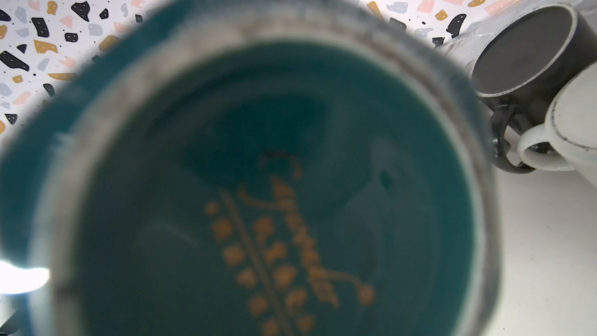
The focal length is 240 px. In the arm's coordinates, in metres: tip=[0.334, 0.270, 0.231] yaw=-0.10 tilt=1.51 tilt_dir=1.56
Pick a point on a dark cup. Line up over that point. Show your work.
Dark cup: pixel (532, 48)
Spot straight below the gripper: below the picture
Error right in the picture ≈ 0.155 m
Error up in the picture ≈ 0.157 m
Picture right, in the arm's axes = (cos(yaw), sin(yaw)) = (cos(-0.10), sin(-0.10)) = (0.995, -0.100)
Picture up, in the arm's axes = (-sin(yaw), cos(yaw)) = (0.100, 0.995)
Move = error right × picture right + error up × picture up = 0.155 × (0.995, -0.100) + 0.157 × (0.100, 0.995) = (0.170, 0.141) m
New position = tip + move = (0.334, 0.270) + (0.170, 0.141) = (0.504, 0.411) m
Length of the move = √(0.170² + 0.141²) = 0.221 m
Lined up already (within 0.02 m)? 0.221 ≥ 0.02, so no
